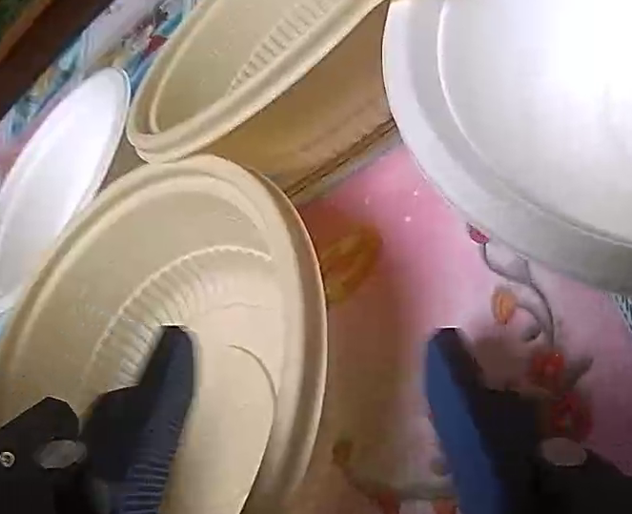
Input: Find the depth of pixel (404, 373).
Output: about 14.6cm
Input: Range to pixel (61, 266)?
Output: about 19.4cm
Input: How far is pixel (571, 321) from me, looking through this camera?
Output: about 12.4cm
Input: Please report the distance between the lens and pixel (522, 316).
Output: about 13.2cm
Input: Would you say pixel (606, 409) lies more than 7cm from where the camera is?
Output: yep
